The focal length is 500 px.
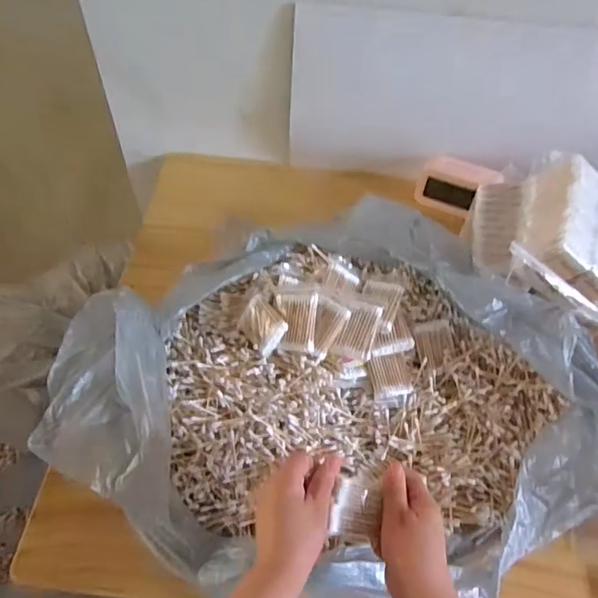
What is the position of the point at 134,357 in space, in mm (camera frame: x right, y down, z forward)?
(-198, 72, 594)

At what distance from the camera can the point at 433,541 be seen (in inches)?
16.37

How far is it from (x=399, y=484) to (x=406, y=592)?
9.4 cm

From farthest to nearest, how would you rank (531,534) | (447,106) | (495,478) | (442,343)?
(447,106) > (442,343) > (495,478) > (531,534)

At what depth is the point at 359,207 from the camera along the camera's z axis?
0.75 metres

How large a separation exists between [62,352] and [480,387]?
55.3cm

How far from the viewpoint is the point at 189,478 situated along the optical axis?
1.966 feet

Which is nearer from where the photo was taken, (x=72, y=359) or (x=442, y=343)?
(x=72, y=359)

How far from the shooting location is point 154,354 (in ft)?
2.01

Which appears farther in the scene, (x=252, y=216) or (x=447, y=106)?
(x=252, y=216)

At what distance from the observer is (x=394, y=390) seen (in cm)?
64.9

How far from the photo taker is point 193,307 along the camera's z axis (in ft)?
2.38

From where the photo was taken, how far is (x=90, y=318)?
25.60 inches

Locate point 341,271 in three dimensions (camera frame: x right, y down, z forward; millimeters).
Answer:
(57, -34, 708)

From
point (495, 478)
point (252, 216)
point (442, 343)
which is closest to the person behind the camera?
point (495, 478)

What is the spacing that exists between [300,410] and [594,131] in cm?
68.7

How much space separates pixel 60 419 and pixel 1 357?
2.331ft

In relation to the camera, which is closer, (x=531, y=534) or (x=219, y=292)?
(x=531, y=534)

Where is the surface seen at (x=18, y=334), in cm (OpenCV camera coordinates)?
(-71.5, 9.4, 126.7)

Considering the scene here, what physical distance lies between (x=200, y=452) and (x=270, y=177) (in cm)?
66.8

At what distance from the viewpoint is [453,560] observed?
57.2 cm

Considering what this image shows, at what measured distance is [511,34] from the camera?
2.852ft

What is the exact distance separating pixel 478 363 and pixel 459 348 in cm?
3.5
